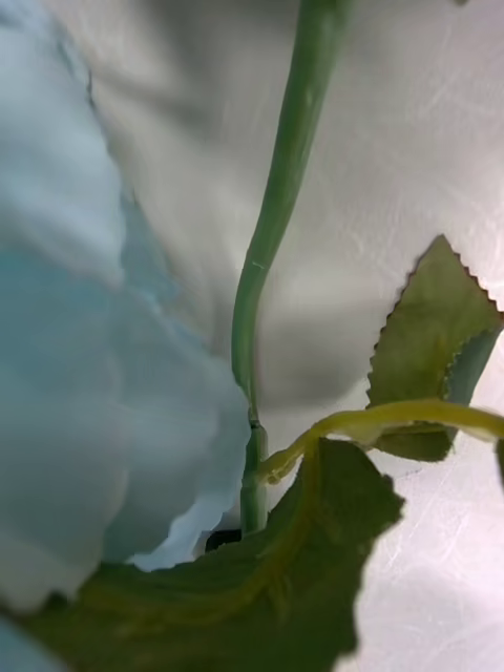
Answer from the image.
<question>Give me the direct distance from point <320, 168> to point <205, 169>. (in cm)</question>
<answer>2.0 cm</answer>
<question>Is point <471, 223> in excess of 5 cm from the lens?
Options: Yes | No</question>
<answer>Yes</answer>
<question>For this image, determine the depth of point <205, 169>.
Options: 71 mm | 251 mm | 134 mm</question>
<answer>71 mm</answer>
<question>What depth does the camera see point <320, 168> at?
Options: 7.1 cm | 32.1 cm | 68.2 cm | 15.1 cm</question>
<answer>7.1 cm</answer>
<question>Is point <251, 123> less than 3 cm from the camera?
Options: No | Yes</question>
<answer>No</answer>
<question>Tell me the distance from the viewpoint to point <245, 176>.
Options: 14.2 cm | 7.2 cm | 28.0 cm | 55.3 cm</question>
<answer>7.2 cm</answer>
